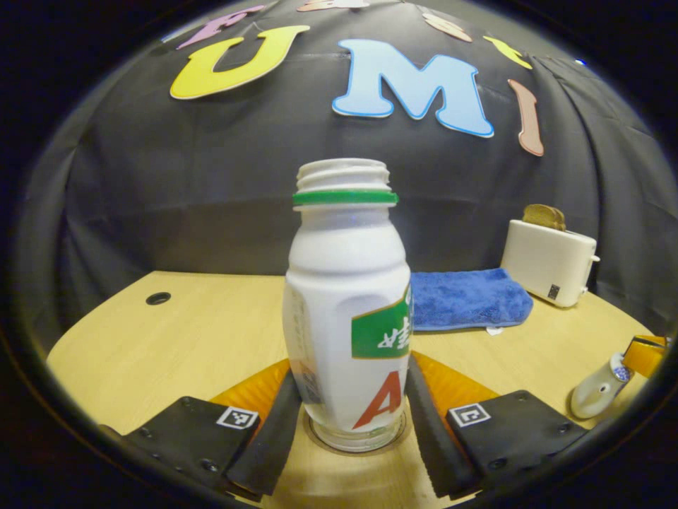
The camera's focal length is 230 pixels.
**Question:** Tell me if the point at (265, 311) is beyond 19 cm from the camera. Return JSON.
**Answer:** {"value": true}

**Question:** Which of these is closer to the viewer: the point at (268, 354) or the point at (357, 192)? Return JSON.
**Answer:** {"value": "point at (357, 192)"}

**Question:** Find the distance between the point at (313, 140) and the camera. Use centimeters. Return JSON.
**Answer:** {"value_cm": 37.4}

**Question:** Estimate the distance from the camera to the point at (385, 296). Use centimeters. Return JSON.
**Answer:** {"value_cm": 7.3}

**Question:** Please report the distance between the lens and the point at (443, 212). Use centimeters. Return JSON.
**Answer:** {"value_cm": 43.3}

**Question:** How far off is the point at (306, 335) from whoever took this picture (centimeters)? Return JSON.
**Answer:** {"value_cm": 7.9}

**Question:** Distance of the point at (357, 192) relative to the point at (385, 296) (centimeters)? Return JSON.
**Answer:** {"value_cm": 4.1}

